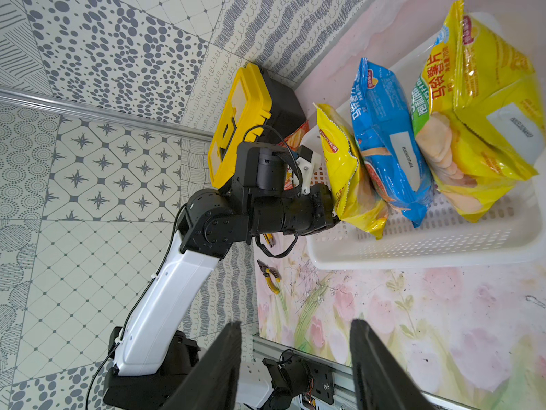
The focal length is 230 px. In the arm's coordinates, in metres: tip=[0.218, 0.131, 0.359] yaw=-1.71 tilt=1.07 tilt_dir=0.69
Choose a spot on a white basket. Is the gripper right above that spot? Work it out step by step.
White basket: at (528, 238)
Spot straight below the gripper: (513, 274)
Error right in the picture ≈ 0.034 m
Error up in the picture ≈ 0.041 m
Picture right, in the arm's axes = (cos(yaw), sin(yaw)) = (cos(-1.71), sin(-1.71)) = (-0.139, -0.990)
Picture up, in the arm's axes = (-sin(yaw), cos(yaw)) = (0.990, -0.139)
Move = error right × picture right + error up × picture up = 0.034 × (-0.139, -0.990) + 0.041 × (0.990, -0.139) = (0.036, -0.039) m
Goal = tip + move = (0.218, 0.131) + (0.036, -0.039) = (0.254, 0.092) m
Distance to move = √(0.036² + (-0.039)²) = 0.053 m
Lined up (within 0.02 m)? 0.053 ≥ 0.02, so no
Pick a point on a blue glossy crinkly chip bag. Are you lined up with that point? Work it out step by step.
Blue glossy crinkly chip bag: at (397, 169)
Spot straight below the gripper: (513, 274)
Error right in the picture ≈ -0.036 m
Error up in the picture ≈ 0.103 m
Picture right, in the arm's axes = (cos(yaw), sin(yaw)) = (cos(-1.71), sin(-1.71)) = (-0.139, -0.990)
Picture up, in the arm's axes = (-sin(yaw), cos(yaw)) = (0.990, -0.139)
Move = error right × picture right + error up × picture up = -0.036 × (-0.139, -0.990) + 0.103 × (0.990, -0.139) = (0.107, 0.021) m
Goal = tip + move = (0.218, 0.131) + (0.107, 0.021) = (0.325, 0.152) m
Distance to move = √(0.107² + 0.021²) = 0.109 m
Lined up (within 0.02 m)? 0.109 ≥ 0.02, so no
